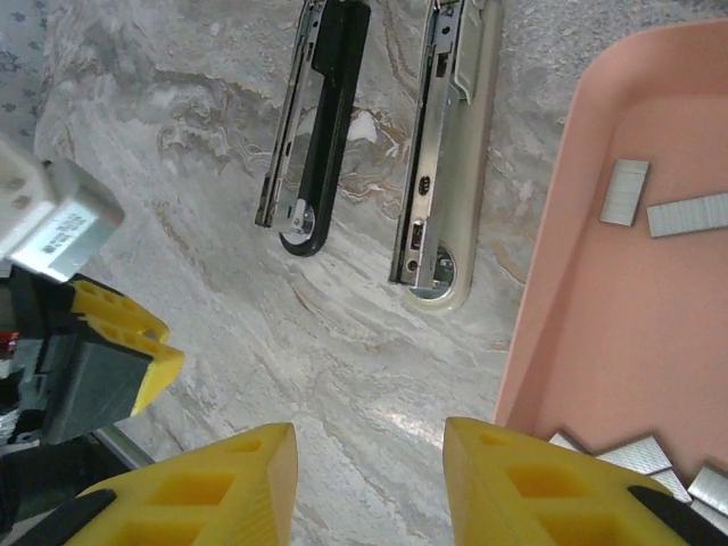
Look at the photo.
If the gripper is at the image centre, which way, left or right, must it move in the image to reach the pink tray at (569, 296)?
Right.

If this photo were mirrored by mistake, on which side of the black stapler at (330, 114) would the beige stapler at (454, 148) appear, left or right?
Left.

Suppose a robot drags the pink tray at (569, 296) a little to the left. Relative to the image, is that away from the centre or toward the centre?
Toward the centre.

